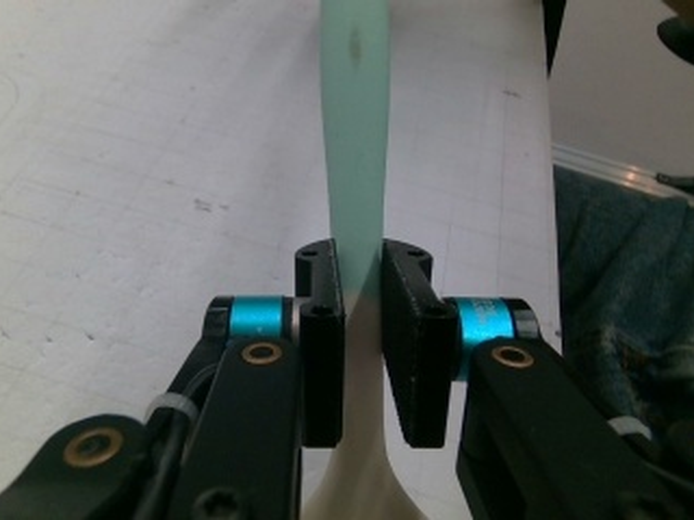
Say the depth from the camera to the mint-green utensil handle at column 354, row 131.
9.8 cm
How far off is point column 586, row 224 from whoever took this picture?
34.5 cm
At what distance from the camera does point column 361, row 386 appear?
10.0 cm
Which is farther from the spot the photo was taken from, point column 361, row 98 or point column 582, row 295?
Point column 582, row 295
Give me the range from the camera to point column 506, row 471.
7.0 cm
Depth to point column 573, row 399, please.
6.4 cm
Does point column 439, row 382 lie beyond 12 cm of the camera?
No
